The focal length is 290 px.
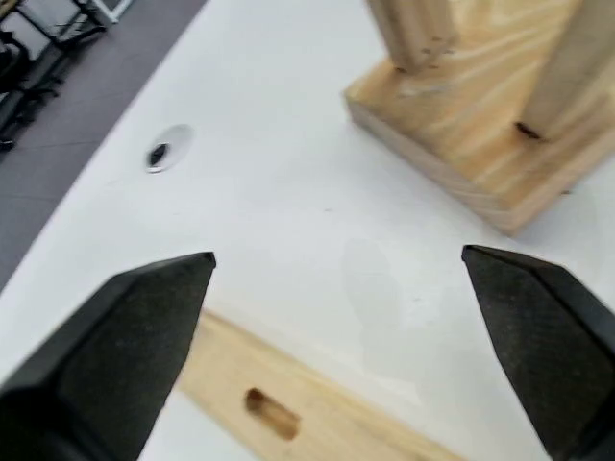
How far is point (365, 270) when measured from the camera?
0.576ft

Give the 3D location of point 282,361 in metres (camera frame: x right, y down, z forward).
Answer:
(-0.020, 0.063, 0.158)

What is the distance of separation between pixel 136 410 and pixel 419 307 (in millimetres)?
131

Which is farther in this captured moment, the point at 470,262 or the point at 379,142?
the point at 379,142

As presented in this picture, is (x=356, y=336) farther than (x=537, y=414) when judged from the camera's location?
Yes

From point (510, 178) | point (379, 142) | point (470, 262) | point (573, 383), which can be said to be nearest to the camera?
point (573, 383)

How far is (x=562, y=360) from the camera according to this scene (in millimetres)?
58

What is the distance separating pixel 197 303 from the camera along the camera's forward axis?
3.49 inches

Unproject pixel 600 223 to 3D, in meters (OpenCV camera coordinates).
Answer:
(0.134, -0.011, 0.138)

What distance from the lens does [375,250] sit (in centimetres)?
17.8

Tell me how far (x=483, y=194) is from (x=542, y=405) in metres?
0.105

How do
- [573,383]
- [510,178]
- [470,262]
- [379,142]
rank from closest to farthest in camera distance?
1. [573,383]
2. [470,262]
3. [510,178]
4. [379,142]

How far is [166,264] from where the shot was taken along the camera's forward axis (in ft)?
0.247

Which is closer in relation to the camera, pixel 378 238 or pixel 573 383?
pixel 573 383

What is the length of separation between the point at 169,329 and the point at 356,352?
0.354 ft

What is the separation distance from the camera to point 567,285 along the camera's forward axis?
0.205 feet

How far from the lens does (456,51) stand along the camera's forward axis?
18.4 centimetres

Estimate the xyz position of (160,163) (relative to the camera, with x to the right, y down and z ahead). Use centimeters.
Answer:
(-17.1, -8.9, 31.5)

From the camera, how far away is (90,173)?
0.365m

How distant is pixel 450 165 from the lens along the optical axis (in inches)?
6.06
